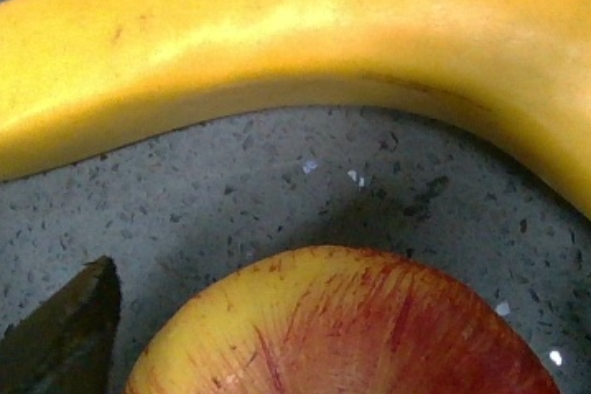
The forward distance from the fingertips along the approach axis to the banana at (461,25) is 4cm.
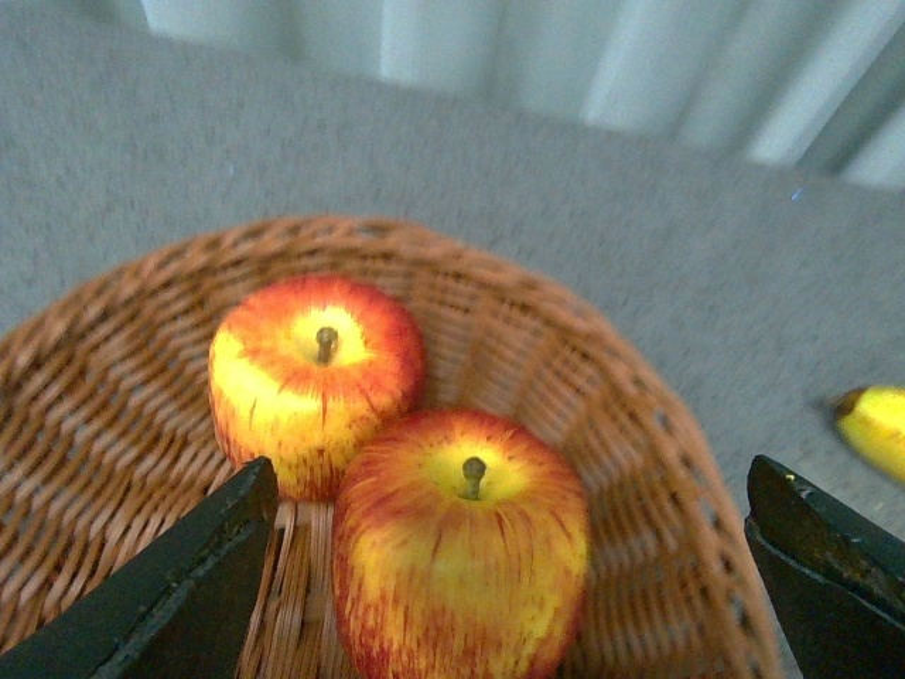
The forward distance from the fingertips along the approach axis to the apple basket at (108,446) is 7cm.
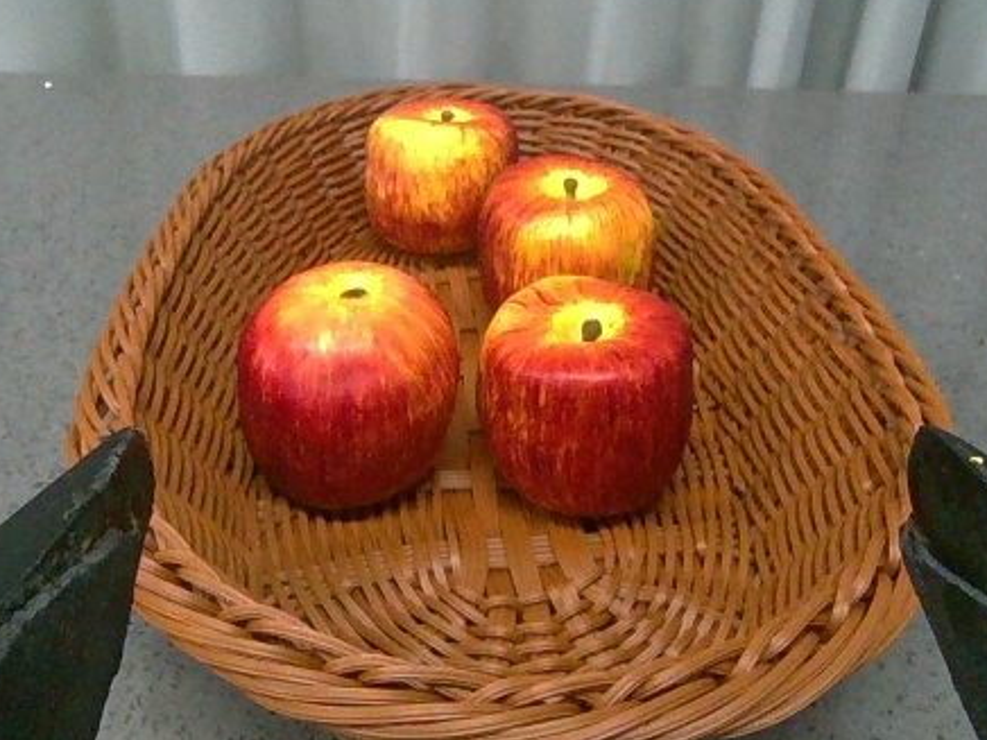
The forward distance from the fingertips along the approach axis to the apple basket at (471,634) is 8cm.
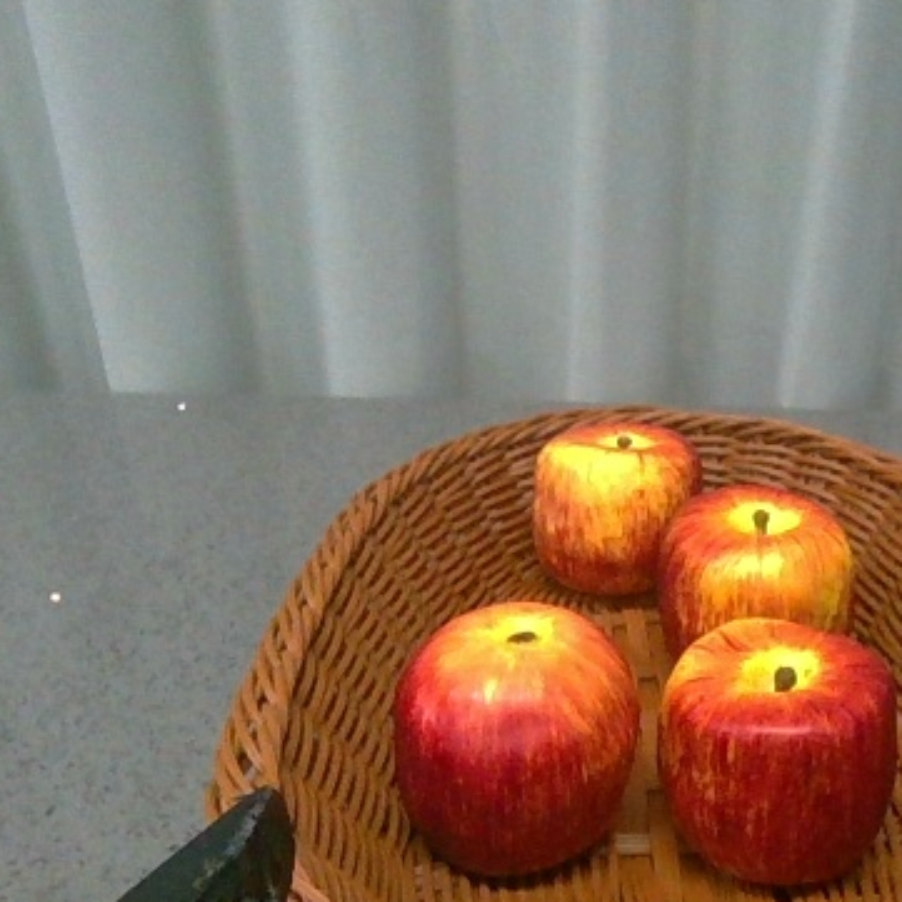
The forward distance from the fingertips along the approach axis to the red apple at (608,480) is 27cm.
